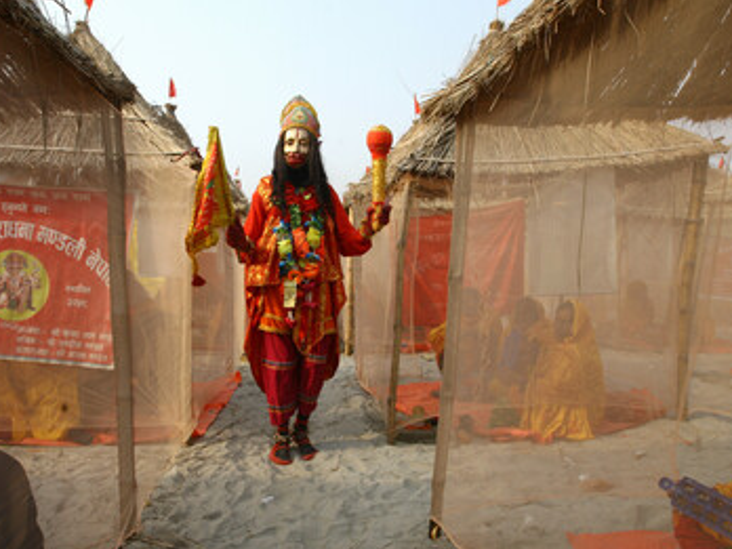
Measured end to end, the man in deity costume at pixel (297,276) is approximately 2.06 meters.
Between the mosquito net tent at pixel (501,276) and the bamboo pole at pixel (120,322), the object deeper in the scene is the mosquito net tent.
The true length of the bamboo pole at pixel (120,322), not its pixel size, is 1.71 meters.
